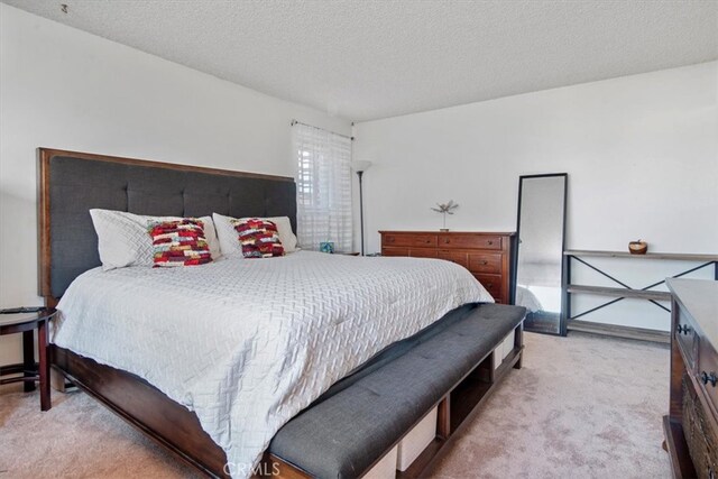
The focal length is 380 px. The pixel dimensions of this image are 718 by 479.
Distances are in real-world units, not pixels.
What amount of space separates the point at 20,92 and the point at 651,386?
4.40 metres

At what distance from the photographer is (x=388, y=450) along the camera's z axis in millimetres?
1226

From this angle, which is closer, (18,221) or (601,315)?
(18,221)

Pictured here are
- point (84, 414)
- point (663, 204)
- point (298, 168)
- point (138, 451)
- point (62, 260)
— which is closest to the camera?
point (138, 451)

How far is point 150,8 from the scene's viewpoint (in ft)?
7.70

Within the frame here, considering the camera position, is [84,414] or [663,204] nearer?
[84,414]

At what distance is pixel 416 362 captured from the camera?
171 cm

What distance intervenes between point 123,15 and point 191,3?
1.64ft

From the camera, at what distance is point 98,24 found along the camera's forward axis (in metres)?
2.55

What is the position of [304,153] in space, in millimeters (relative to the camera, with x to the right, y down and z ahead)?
(-618, -980, 4316)

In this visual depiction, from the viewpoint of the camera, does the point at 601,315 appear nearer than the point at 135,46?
No

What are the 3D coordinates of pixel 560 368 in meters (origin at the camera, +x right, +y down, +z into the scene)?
(1.45, 0.93, 2.73)

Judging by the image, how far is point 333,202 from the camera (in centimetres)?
468

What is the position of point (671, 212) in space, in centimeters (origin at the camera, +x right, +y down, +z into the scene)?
(272, -23, 331)

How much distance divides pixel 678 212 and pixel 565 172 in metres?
0.96

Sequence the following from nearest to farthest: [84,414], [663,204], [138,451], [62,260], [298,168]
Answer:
[138,451] → [84,414] → [62,260] → [663,204] → [298,168]

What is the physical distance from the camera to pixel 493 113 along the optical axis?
4.14m

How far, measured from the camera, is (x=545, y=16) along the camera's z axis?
8.00ft

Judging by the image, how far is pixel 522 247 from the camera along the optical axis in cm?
388

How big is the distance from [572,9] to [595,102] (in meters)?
1.55

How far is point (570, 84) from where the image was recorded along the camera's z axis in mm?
3689

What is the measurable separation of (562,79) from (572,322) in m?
2.27

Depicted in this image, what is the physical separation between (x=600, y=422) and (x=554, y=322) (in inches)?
69.1
